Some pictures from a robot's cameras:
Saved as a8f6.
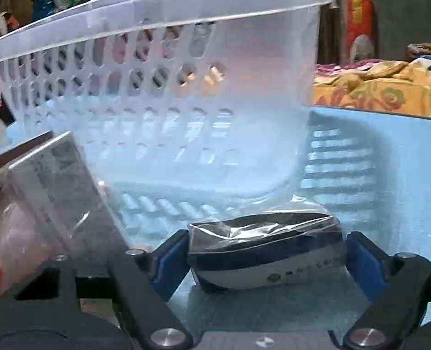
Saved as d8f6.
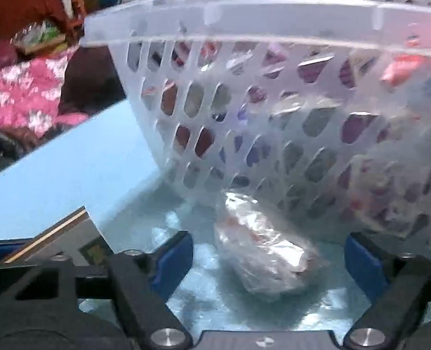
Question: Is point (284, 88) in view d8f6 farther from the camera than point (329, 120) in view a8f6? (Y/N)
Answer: N

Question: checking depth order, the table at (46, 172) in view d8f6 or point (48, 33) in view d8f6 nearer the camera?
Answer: the table at (46, 172) in view d8f6

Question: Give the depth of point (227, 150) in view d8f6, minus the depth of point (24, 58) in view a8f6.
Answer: -3.4 centimeters

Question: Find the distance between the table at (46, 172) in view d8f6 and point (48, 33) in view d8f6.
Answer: about 282.0 centimeters

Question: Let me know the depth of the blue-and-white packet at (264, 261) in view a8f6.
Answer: about 12.1 centimeters

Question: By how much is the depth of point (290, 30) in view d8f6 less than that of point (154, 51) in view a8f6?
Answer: 7.0 centimeters

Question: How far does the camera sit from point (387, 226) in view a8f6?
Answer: about 16.4 centimeters

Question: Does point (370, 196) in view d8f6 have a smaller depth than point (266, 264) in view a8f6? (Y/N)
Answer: N

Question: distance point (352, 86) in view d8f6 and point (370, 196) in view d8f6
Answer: about 5.7 centimeters

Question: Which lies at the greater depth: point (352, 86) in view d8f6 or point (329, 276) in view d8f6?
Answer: point (329, 276) in view d8f6

